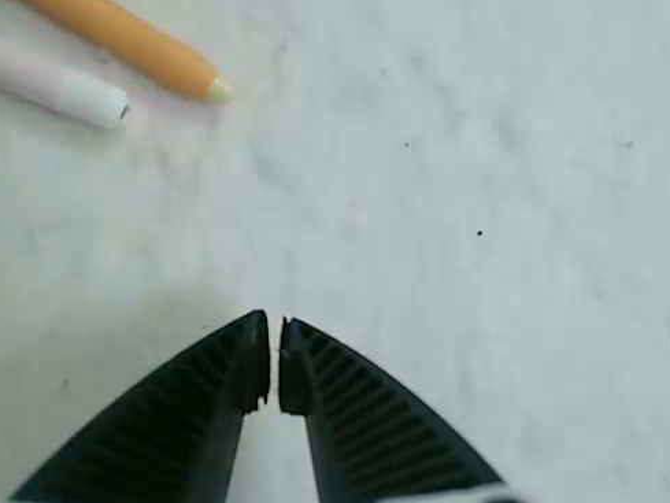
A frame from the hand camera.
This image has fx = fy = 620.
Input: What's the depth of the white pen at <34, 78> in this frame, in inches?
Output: About 6.2 in.
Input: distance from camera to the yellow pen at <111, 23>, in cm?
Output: About 15.9 cm.
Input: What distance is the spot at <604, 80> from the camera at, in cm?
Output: About 17.9 cm.
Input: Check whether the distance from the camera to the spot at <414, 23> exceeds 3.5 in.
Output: Yes.
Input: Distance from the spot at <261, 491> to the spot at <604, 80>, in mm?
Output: About 145 mm.
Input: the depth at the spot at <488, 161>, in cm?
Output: About 17.0 cm.
